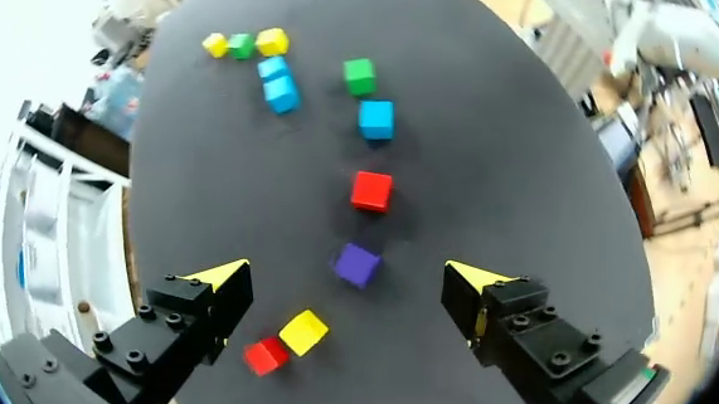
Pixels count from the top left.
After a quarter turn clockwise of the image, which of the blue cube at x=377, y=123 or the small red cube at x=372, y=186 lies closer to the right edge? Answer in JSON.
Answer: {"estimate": "the blue cube"}
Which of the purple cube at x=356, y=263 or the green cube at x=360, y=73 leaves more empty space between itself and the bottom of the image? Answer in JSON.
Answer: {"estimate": "the green cube"}
